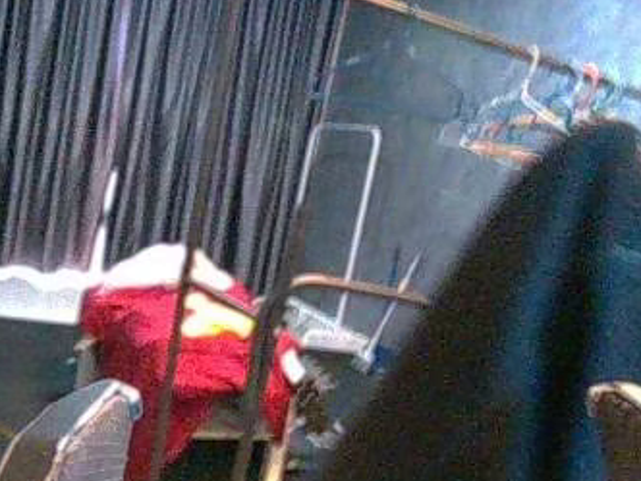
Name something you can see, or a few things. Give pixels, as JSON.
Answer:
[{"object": "clothes rail", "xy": [458, 28]}]

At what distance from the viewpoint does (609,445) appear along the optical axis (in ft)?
0.34

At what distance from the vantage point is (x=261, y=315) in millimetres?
979

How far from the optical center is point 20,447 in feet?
0.27

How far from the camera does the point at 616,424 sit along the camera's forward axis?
3.90 inches

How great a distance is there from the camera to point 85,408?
9.3cm
